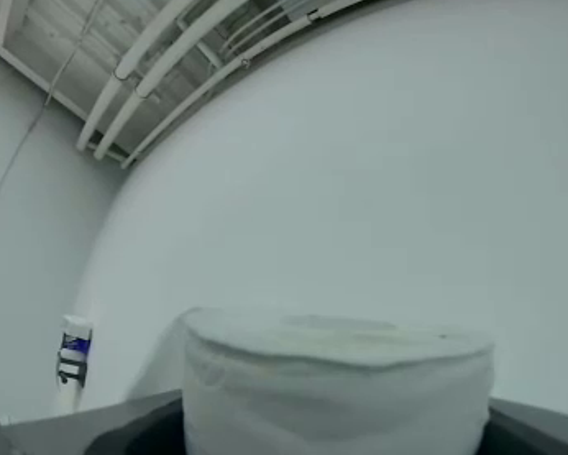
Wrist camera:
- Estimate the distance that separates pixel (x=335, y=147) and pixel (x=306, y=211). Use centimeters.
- 14 cm.
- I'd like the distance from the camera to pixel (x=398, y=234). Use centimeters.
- 28 cm.
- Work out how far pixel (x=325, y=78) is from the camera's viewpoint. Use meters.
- 0.65 m.
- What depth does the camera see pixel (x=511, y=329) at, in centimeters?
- 15 cm.
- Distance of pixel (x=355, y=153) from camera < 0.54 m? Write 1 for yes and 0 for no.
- 1
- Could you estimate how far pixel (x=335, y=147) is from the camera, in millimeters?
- 445 mm.
